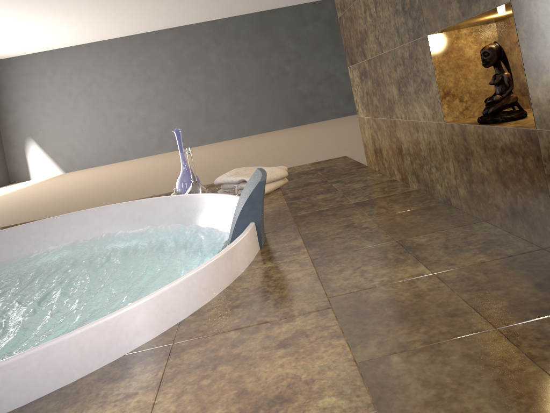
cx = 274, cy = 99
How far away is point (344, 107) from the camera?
32.0 ft

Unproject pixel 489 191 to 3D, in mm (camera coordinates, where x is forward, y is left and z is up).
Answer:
(1601, -738, -315)

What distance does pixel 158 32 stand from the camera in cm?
954

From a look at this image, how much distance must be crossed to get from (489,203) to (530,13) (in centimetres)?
73

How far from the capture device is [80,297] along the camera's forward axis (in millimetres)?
1454

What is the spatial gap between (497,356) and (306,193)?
1.88m

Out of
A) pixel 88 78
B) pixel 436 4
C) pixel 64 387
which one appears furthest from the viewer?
pixel 88 78

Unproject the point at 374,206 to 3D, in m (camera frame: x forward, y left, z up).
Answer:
(2.18, -0.47, -0.50)

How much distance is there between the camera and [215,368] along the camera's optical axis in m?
0.83

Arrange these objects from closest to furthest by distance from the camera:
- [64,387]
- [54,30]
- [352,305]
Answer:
[64,387] < [352,305] < [54,30]

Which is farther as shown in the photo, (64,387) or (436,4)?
(436,4)

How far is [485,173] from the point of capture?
5.24ft

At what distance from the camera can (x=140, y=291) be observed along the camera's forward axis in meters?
1.40

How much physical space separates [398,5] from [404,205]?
2.95 ft

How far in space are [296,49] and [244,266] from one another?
337 inches

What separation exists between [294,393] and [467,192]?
128 centimetres

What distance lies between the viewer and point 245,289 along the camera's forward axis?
1162mm

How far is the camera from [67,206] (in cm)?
428

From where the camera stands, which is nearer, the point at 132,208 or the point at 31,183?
the point at 132,208

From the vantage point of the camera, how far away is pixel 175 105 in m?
9.53

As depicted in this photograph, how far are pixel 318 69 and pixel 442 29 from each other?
8028mm

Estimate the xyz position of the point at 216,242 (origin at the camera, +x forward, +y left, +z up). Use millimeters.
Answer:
(1770, 222, -545)
